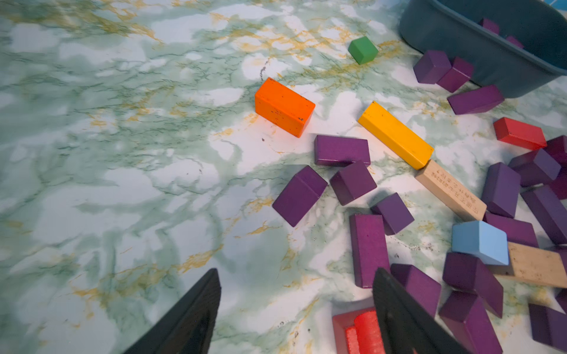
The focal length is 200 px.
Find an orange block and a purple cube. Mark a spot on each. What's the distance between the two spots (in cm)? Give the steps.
Orange block: pixel (282, 106), depth: about 20.5 cm
Purple cube: pixel (353, 182), depth: about 18.9 cm
Difference in the image plane: about 10.0 cm
Depth difference = 20.5 - 18.9 = 1.6 cm
Distance = sqrt(difference in the image plane^2 + depth difference^2) = sqrt(10.0^2 + 1.6^2) = 10.1 cm
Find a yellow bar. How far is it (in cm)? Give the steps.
Location: (381, 123)
Edge pixels: (365, 110), (427, 161)
Apparent size = sqrt((427 - 365)^2 + (161 - 110)^2) = 80 px
Actual size: about 9.0 cm
Distance = focal length * actual size / apparent size = 200 * 9.0 / 80 = 22.5 cm
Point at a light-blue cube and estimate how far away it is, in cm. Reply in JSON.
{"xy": [479, 240], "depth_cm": 18.8}
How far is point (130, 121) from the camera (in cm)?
20.3
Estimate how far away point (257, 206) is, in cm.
19.4
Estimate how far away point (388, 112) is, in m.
0.246
